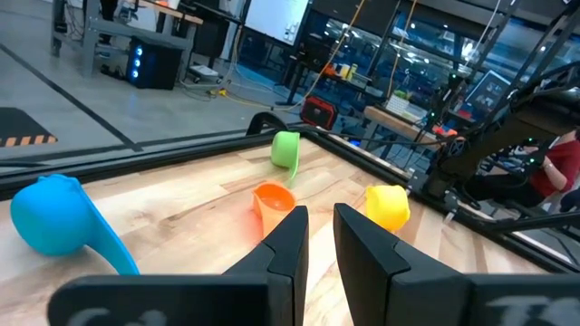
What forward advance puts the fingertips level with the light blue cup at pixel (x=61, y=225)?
approximately 3.9 in

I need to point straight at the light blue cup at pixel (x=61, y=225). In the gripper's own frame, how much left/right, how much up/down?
7.5 in to the left, then 2.6 in down

